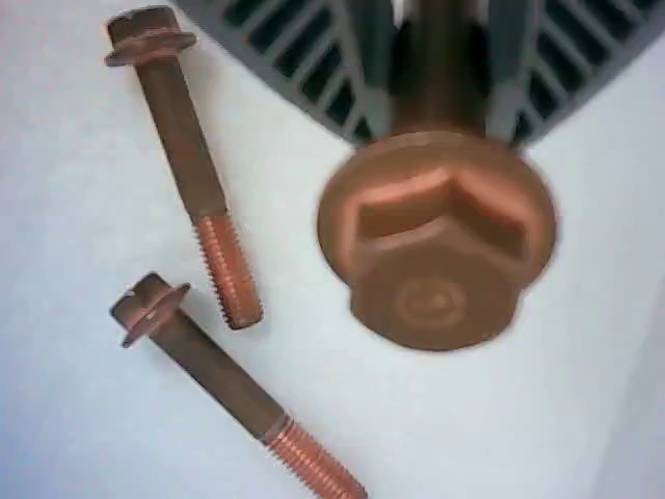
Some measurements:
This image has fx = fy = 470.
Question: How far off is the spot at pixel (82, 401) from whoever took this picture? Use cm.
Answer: ~24.6 centimetres

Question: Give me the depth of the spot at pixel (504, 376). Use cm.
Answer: ~23.9 centimetres

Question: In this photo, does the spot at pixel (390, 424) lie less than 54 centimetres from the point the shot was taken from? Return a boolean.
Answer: true

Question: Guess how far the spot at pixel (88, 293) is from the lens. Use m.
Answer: ~0.255 metres

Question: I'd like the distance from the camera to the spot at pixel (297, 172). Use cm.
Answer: ~26.2 centimetres

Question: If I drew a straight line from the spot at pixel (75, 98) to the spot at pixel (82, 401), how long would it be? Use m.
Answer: ~0.171 metres

